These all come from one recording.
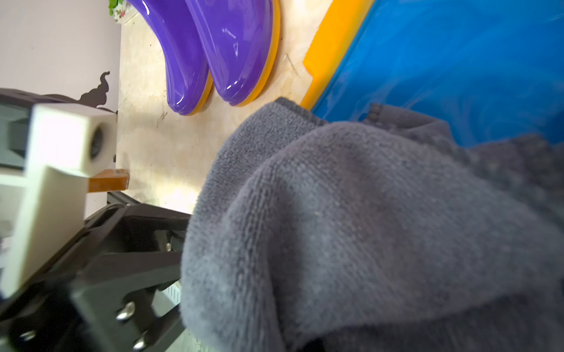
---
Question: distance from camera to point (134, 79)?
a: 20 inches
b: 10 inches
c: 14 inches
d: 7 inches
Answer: a: 20 inches

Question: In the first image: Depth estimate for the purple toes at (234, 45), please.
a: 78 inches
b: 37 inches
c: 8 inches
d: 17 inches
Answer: c: 8 inches

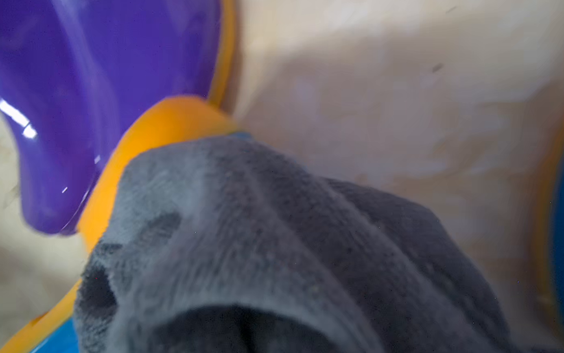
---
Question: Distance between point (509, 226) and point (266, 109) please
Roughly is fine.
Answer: 5 inches

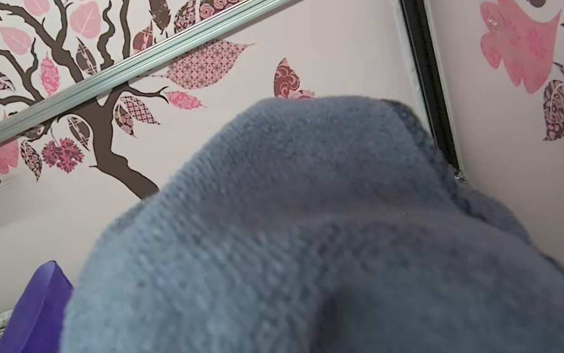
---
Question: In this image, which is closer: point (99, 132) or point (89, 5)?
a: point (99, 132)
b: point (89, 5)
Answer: b: point (89, 5)

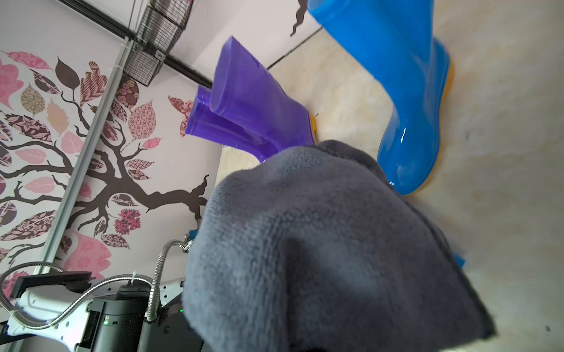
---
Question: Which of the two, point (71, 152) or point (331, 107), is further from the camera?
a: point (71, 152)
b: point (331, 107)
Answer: a: point (71, 152)

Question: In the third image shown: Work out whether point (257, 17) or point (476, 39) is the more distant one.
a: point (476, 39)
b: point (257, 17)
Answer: b: point (257, 17)

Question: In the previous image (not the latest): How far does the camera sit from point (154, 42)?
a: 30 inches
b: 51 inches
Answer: a: 30 inches

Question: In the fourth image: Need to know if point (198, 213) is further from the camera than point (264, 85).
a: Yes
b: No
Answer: a: Yes

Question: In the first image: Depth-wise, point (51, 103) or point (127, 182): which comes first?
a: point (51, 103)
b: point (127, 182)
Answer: a: point (51, 103)

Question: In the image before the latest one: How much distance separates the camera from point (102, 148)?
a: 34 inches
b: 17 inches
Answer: a: 34 inches

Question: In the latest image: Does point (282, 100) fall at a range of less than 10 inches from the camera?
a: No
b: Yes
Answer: a: No

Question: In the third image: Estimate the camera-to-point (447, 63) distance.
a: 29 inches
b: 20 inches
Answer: a: 29 inches

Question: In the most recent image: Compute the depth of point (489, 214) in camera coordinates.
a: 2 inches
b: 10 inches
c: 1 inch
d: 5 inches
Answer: b: 10 inches

